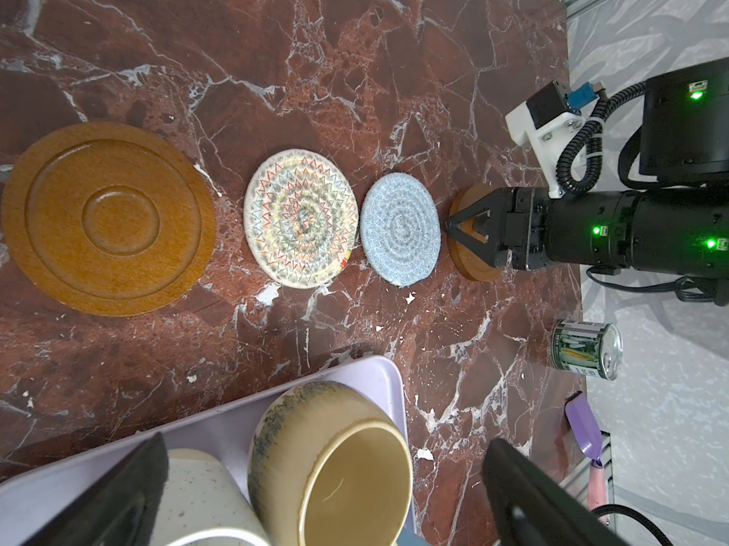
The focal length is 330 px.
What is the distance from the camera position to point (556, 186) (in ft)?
1.012

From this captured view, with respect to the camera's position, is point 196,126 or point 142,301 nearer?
point 142,301

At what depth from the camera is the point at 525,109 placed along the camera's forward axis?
1.017 ft

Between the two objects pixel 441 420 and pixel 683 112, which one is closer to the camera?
pixel 683 112

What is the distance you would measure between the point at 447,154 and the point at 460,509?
385 mm

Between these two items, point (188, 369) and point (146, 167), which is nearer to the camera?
point (146, 167)

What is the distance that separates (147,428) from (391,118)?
1.064 ft

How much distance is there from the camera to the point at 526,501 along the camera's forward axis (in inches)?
3.18

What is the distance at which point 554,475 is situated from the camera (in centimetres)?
54.3

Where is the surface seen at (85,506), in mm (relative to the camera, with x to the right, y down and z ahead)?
(-58, 46, 61)

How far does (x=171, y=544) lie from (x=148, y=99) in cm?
23.3

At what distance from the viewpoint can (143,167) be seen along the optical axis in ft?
0.620

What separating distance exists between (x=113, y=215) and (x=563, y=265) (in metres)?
0.608

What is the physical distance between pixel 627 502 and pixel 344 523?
2.291 feet

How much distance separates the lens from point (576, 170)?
0.520 m

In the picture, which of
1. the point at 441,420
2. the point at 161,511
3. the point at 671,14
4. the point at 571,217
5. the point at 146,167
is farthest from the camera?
the point at 671,14

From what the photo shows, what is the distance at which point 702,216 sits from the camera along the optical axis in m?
0.237

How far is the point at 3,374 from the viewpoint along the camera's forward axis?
0.153m

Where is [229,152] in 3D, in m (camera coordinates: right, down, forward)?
(-0.101, -0.084, 0.232)

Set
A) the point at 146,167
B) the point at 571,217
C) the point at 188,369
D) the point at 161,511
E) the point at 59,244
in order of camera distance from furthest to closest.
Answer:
the point at 571,217 → the point at 188,369 → the point at 146,167 → the point at 59,244 → the point at 161,511

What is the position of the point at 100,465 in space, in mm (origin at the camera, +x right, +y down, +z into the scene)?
(-158, 108, 177)

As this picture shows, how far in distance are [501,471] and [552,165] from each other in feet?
0.930

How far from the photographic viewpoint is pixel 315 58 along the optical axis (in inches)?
10.99
